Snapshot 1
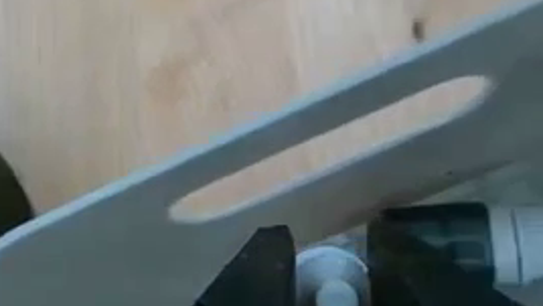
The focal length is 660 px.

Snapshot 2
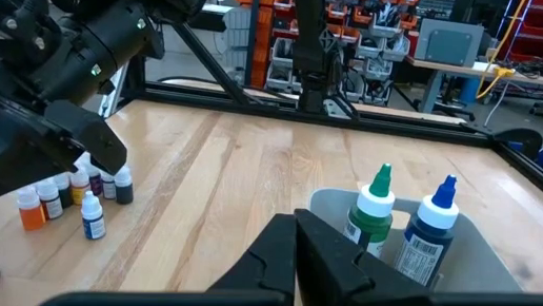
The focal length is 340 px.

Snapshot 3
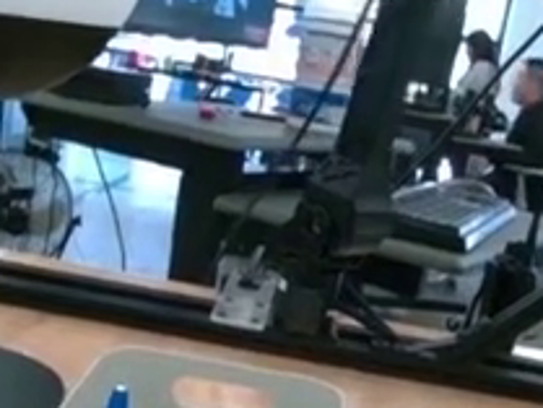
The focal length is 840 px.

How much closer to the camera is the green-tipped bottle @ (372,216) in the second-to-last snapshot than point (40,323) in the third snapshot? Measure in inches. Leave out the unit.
17.9
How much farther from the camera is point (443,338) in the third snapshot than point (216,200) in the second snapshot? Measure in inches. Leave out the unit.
14.6
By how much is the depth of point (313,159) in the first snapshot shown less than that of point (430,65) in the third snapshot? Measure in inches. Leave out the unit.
21.0
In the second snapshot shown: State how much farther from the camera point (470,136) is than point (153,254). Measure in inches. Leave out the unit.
14.4
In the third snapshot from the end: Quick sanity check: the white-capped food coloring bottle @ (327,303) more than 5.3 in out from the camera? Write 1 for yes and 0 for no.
0
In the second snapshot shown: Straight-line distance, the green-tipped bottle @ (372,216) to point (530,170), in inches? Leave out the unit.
18.6
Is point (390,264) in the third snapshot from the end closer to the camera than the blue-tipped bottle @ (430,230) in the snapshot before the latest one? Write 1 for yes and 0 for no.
1
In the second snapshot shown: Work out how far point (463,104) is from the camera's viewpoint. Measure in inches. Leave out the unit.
142.7
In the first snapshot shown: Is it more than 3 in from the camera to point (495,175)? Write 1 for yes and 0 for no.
1
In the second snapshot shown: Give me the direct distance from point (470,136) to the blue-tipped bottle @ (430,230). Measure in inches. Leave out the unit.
19.8
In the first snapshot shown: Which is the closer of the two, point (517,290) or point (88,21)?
point (517,290)
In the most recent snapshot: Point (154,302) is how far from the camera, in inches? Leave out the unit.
31.1
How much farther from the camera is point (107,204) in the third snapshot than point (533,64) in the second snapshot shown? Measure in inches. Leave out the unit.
52.9
